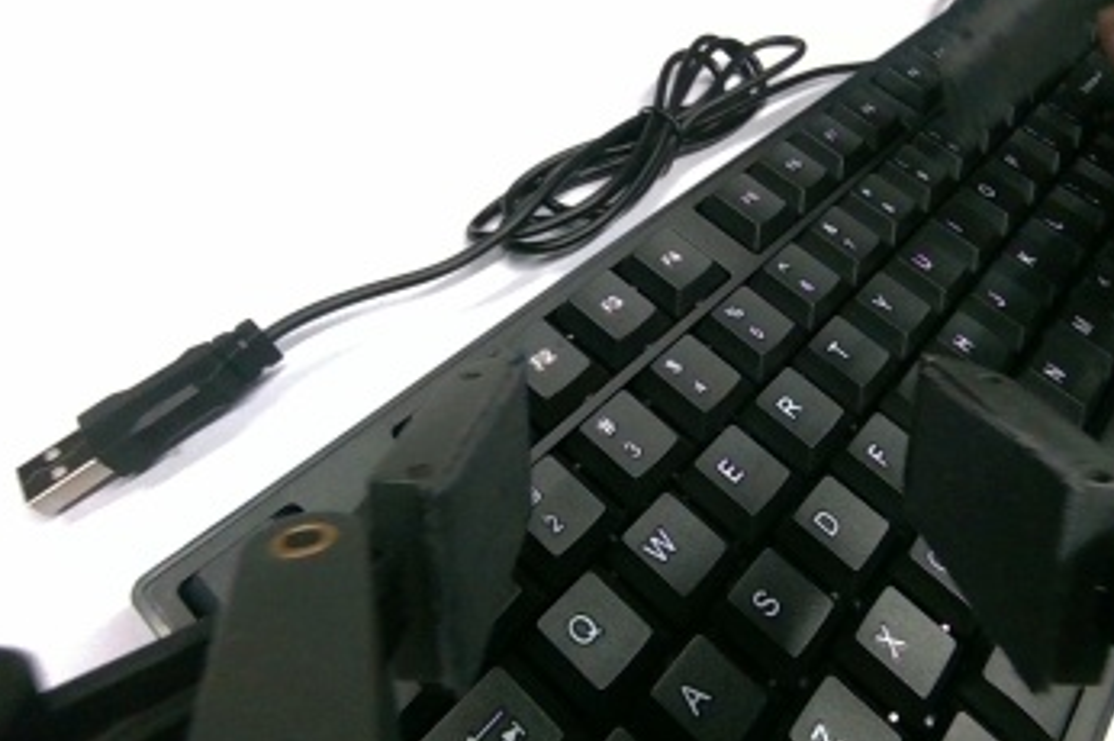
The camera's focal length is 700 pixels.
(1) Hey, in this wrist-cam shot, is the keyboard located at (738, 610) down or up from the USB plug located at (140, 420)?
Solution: down
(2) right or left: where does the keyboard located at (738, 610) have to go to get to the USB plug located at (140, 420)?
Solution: left
